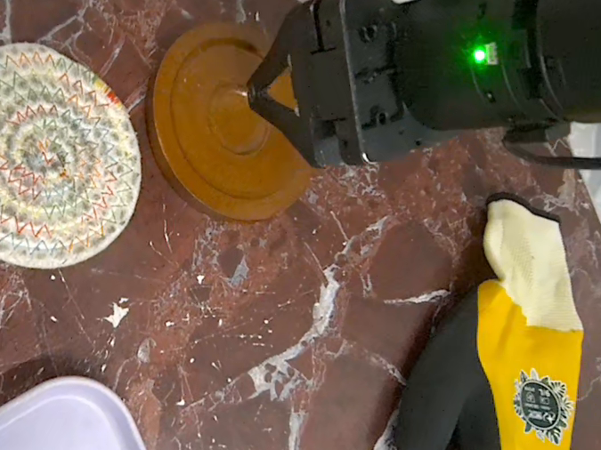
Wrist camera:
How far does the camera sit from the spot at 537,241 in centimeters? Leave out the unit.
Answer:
46.3
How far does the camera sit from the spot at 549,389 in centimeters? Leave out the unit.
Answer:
43.8
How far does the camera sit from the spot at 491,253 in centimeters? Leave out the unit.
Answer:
44.5
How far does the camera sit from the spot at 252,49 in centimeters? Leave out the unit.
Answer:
35.9
